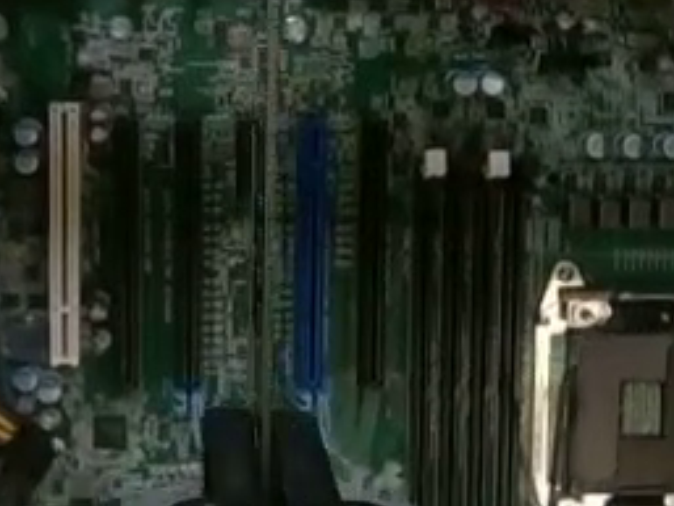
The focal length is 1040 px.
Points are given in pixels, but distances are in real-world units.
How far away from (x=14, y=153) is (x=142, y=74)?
0.050m

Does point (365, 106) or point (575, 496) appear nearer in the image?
point (365, 106)

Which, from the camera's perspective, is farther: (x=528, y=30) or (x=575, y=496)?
(x=575, y=496)

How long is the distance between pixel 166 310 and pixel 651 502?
180 millimetres

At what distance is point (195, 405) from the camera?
35.8cm

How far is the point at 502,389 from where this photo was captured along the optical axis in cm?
37.4

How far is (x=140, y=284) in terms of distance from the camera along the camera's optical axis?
347mm

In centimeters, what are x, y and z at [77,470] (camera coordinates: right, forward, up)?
(-8.9, 35.5, -7.4)

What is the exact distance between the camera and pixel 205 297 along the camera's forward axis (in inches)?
13.90

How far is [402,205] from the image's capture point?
358 millimetres

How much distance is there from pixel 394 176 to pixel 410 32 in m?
0.049

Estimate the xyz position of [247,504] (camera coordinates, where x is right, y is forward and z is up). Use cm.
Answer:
(-1.0, 11.8, -2.8)

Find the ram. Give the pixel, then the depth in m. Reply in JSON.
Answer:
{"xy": [268, 245], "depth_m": 0.352}

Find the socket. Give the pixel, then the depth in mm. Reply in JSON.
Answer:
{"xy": [649, 402], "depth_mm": 382}

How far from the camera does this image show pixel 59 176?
0.324 m

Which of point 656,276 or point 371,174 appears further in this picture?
point 656,276

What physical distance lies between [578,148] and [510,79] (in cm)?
3.3

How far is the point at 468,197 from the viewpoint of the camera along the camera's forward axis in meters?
0.359

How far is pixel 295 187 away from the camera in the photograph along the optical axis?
0.347m
